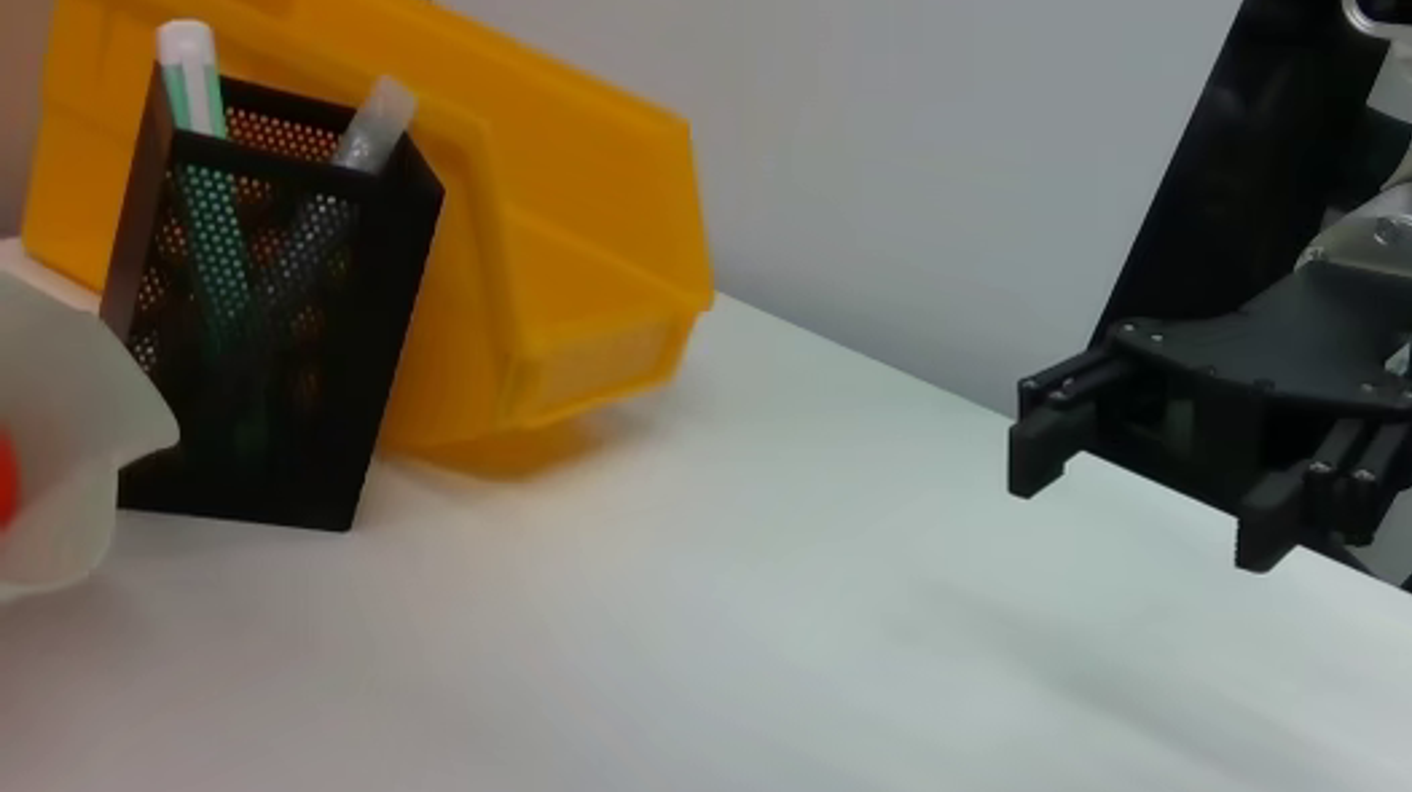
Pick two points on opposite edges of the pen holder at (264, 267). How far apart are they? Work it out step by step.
True size ≈ 12.9 cm
Edge pixels: (209, 518), (306, 99)
Size in pixels = sqrt((306 - 209)^2 + (518 - 99)^2) = 430 px
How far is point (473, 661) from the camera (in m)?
0.447
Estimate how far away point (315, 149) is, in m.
0.501
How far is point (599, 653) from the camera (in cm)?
47.7
